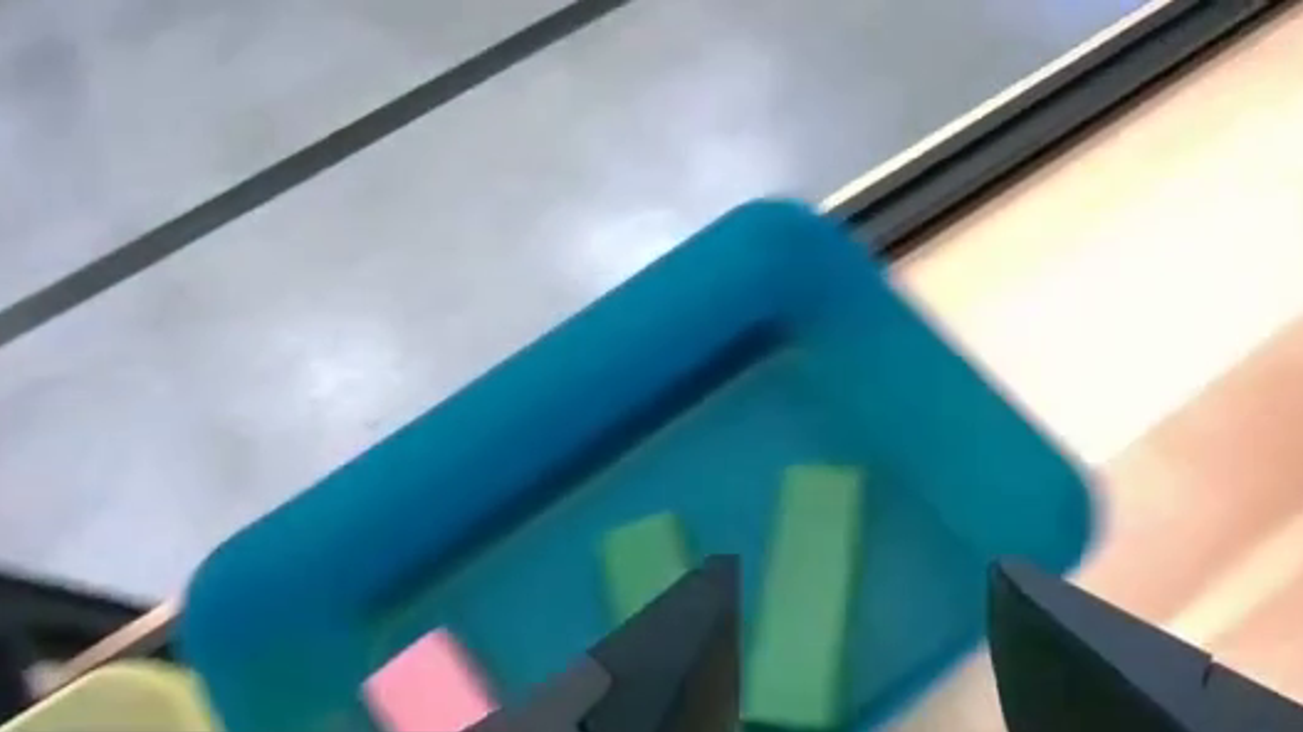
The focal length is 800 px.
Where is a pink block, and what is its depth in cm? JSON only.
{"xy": [424, 681], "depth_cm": 22.2}
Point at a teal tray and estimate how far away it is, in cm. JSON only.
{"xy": [471, 498], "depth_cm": 22.8}
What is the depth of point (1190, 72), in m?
0.308
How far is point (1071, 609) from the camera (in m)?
0.086
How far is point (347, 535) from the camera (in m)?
0.206
